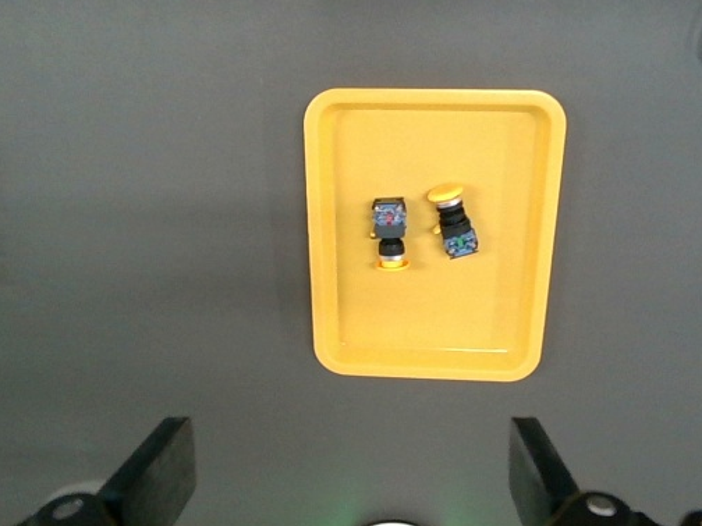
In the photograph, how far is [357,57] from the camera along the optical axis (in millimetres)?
554

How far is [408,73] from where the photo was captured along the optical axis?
552 mm

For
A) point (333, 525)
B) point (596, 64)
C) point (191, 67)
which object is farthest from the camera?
point (333, 525)

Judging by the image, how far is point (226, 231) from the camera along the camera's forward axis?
2.109 feet

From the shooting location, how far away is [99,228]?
66.3cm

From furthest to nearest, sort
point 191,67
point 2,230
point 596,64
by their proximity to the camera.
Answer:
point 2,230, point 191,67, point 596,64

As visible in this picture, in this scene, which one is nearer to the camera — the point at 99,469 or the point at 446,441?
the point at 446,441

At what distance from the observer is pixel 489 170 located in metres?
0.57

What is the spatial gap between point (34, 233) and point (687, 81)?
0.76 metres

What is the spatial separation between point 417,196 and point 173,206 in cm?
28.5

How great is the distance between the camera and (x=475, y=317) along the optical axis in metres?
0.64

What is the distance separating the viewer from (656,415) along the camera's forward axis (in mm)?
657

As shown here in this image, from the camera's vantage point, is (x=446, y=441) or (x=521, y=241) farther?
(x=446, y=441)

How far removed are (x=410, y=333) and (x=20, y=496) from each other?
653 mm

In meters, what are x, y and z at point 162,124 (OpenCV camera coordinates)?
(-0.210, -0.155, 0.607)

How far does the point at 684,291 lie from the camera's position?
59.6cm

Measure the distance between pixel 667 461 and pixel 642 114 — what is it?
1.466 feet

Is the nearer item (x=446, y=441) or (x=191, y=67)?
(x=191, y=67)

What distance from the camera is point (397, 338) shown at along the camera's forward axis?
66.3 cm

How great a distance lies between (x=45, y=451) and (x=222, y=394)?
0.976ft

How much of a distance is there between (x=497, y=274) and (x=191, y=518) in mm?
578

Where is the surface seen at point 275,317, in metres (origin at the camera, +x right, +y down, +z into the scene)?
(-0.093, 0.068, 0.676)

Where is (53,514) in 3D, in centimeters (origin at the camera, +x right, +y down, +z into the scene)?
(-5.7, 4.9, 10.8)
